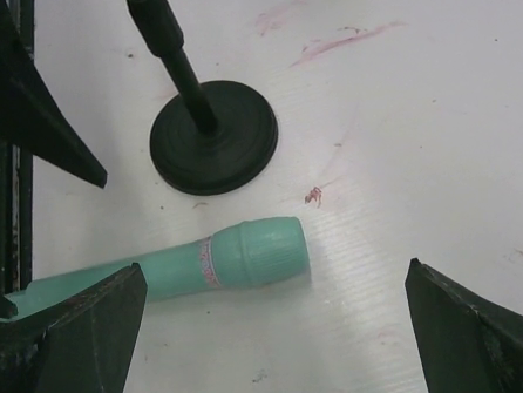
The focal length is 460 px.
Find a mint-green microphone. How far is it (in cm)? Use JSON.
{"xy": [258, 252], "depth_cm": 29.9}
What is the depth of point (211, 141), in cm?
37.5
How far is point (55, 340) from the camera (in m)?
0.093
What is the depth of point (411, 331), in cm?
30.5
